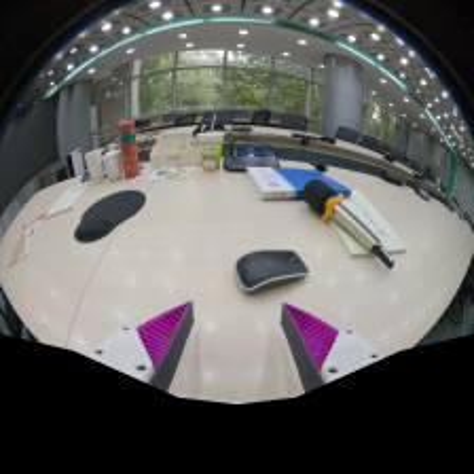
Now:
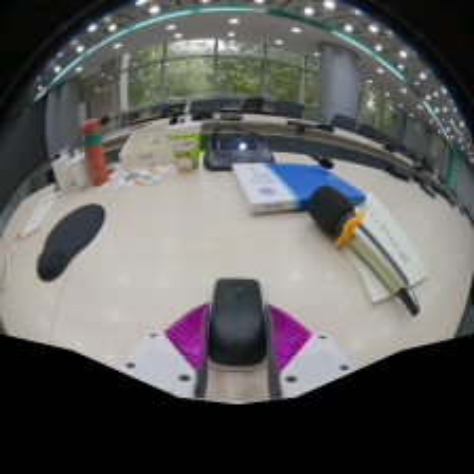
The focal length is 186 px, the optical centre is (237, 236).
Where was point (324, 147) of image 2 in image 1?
[325, 157]
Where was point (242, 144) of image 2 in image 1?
[254, 152]
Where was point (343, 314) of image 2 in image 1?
[329, 259]
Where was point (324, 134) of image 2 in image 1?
[326, 145]
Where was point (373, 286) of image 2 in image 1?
[352, 246]
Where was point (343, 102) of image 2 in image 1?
[347, 115]
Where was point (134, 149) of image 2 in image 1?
[162, 151]
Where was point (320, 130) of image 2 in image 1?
[322, 142]
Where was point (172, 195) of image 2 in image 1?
[201, 186]
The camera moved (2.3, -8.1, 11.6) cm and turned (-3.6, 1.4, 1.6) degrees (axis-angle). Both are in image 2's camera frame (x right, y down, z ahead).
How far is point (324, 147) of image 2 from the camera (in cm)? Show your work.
Same point in image 1: (325, 157)
Lens distortion: too large to triangulate
Depth by eye ≈ 245.5 cm
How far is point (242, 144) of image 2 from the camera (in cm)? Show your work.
Same point in image 1: (254, 152)
Lens distortion: too large to triangulate
Depth by eye ≈ 51.6 cm
